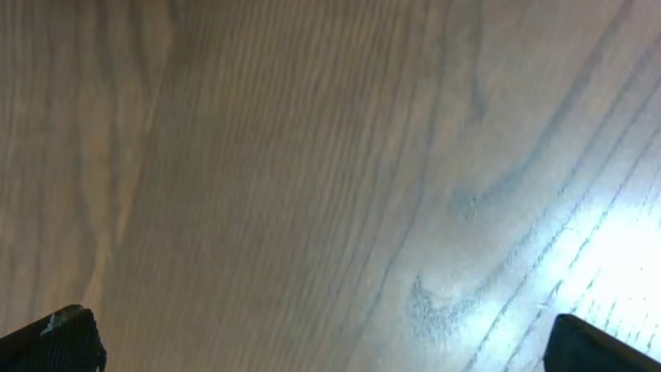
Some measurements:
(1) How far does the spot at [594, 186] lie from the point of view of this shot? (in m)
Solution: 0.261 meters
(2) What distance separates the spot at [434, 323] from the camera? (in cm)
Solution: 28.7 centimeters
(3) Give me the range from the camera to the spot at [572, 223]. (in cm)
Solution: 26.7 centimeters
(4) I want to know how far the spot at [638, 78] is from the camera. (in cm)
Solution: 24.7 centimeters
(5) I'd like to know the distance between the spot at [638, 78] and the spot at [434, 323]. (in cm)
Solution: 17.6 centimeters
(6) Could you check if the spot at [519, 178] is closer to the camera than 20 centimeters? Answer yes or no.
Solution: no
